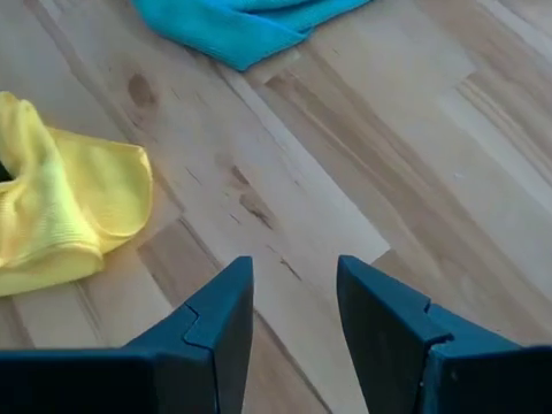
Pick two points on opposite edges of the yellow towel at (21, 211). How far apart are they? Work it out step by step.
Physical size ~ 13.4 cm
Endpoints: (21, 101), (21, 291)
Size in the image = 291 - 101 = 190 px
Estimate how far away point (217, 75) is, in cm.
27.6
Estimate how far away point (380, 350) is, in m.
0.08
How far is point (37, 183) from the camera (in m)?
0.24
